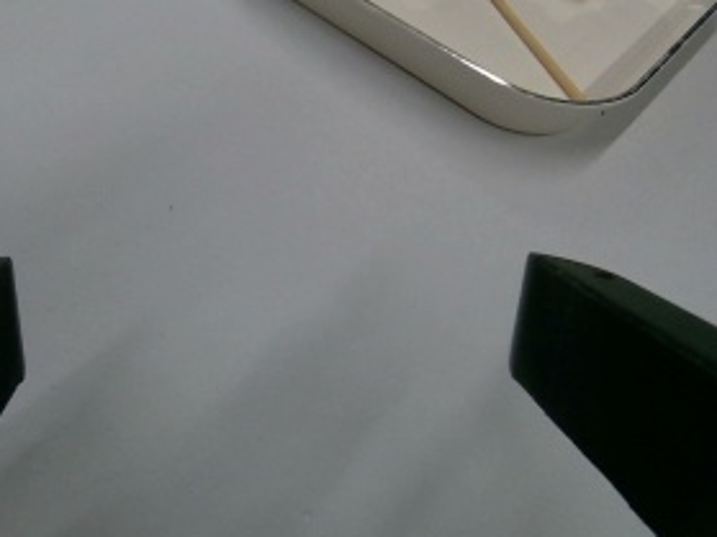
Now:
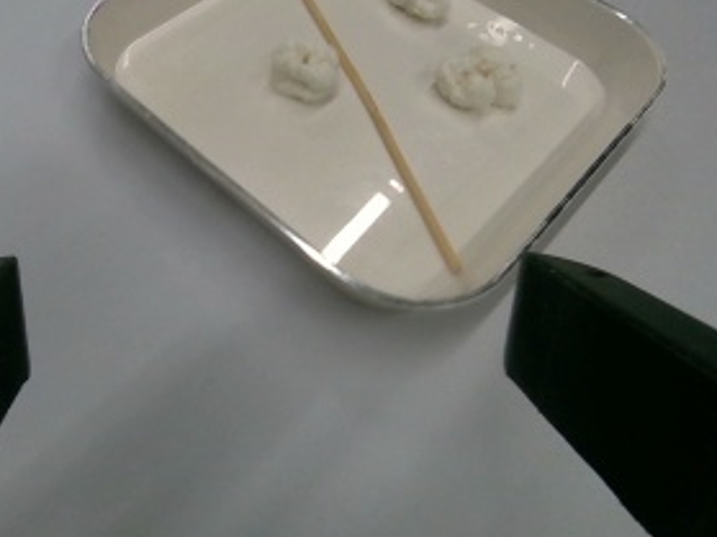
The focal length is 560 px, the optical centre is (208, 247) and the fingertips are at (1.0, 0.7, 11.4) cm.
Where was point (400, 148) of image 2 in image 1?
[517, 16]
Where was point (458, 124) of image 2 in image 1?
[563, 5]
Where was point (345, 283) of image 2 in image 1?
[500, 86]
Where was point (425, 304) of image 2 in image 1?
[565, 102]
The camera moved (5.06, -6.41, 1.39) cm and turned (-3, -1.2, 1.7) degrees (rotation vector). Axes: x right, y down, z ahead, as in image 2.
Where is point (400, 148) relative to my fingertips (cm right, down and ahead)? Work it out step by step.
In image 1: (517, 16)
Lens distortion: small
Without the rotation = (517, 16) rotated by (3, 1.2, -1.7) degrees = (532, -32)
Parallax in y = -32 - 148 = -180 px
Pixels from centre = -32 - 247 = -279 px
Depth = (focal length × move down - pixels from centre × move ahead) / parallax = (560 × (-6.41) - (-279) × 1.39) / (-180) = (-3589.6 - (-387.81)) / (-180) = -3201.79 / (-180) = 17.8 cm
Right of the camera = (x - centre x) × depth / focal length = (400 - 208) × 17.8 / 560 = 6.1 cm
Down from the camera = (y - centre y) × depth / focal length = (148 - 247) × 17.8 / 560 = -3.1 cm
Offset = (right, down, depth) - fingertips = (6.1, -3.1, 17.8) - (1.0, 0.7, 11.4) = (5.1, -3.8, 6.4) cm
Between the fingers? no
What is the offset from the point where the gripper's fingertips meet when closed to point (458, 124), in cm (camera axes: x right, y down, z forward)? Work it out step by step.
In image 1: (563, 5)
Lens distortion: small
Without the rotation = (563, 5) rotated by (3, 1.2, -1.7) degrees = (581, -45)
Parallax in y = -45 - 124 = -169 px
Pixels from centre = -45 - 247 = -292 px
Depth = (focal length × move down - pixels from centre × move ahead) / parallax = (560 × (-6.41) - (-292) × 1.39) / (-169) = (-3589.6 - (-405.88)) / (-169) = -3183.72 / (-169) = 18.8 cm
Right of the camera = (x - centre x) × depth / focal length = (458 - 208) × 18.8 / 560 = 8.4 cm
Down from the camera = (y - centre y) × depth / focal length = (124 - 247) × 18.8 / 560 = -4.1 cm
Offset = (right, down, depth) - fingertips = (8.4, -4.1, 18.8) - (1.0, 0.7, 11.4) = (7.4, -4.8, 7.4) cm
Between the fingers? no
